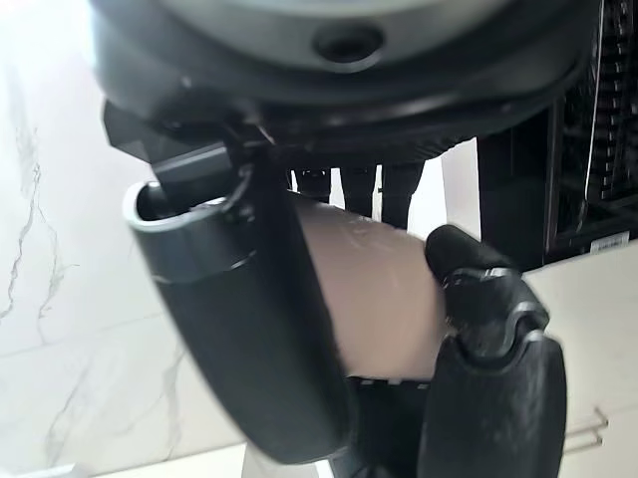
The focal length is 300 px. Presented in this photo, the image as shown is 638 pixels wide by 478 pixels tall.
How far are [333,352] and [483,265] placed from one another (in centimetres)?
6.0

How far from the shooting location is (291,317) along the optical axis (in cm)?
7.0

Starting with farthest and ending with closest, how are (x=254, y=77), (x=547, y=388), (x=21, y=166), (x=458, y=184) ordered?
1. (x=21, y=166)
2. (x=458, y=184)
3. (x=547, y=388)
4. (x=254, y=77)

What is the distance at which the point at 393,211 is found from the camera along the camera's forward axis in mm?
140

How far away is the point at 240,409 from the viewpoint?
78mm

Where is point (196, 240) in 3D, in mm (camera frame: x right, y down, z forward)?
(-24, -2, 59)

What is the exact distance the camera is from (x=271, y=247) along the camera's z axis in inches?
2.54

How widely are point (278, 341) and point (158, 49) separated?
5.9 cm

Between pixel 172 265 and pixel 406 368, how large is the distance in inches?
3.48

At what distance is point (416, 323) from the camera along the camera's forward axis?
110 millimetres

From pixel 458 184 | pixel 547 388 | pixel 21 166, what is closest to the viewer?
pixel 547 388

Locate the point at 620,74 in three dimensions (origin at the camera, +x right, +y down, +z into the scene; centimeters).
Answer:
(34.2, -19.8, 32.8)

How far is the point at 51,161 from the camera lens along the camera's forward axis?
0.597 metres

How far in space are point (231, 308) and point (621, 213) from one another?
539mm

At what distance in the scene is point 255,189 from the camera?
60 millimetres

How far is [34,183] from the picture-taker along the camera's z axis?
1.987 feet

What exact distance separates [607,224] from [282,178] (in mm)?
517

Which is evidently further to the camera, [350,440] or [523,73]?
[350,440]

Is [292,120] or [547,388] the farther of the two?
[547,388]

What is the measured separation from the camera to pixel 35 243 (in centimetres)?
63.0

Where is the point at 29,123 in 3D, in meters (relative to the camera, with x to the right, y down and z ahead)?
(-0.567, -0.246, 0.578)

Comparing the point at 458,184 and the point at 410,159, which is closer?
the point at 410,159

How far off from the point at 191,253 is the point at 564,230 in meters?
0.487
